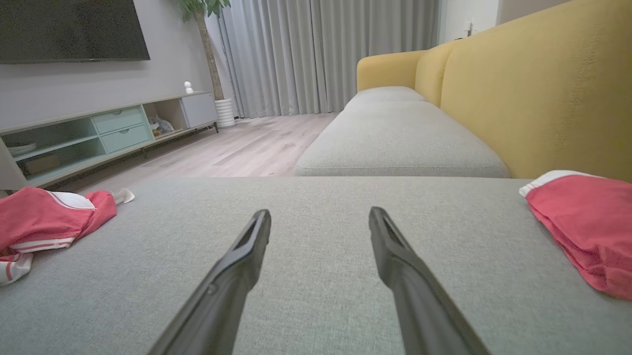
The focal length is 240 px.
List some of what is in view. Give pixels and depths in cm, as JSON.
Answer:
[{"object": "low TV cabinet", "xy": [99, 133], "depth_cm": 179.0}]

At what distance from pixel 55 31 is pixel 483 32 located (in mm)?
2716

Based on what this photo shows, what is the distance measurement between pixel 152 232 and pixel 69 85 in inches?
97.79

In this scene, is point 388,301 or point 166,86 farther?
point 166,86

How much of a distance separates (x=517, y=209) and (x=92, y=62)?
297.1cm

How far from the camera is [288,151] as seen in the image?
6.745 feet

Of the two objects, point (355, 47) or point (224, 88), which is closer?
point (355, 47)

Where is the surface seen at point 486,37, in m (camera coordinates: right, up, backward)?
(0.613, 0.580, -0.852)

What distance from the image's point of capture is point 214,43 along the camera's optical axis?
3518mm

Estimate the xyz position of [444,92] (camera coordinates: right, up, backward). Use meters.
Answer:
(0.730, 0.598, -1.374)

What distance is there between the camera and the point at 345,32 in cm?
326.3

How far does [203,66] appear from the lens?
3322 mm

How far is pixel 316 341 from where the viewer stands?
189mm

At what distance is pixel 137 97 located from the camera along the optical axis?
7.943 feet

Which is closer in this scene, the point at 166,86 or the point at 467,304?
the point at 467,304

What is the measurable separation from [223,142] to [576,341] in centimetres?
282.3

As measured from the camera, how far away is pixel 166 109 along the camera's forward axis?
2.597m

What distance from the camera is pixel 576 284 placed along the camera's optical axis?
20.0 cm
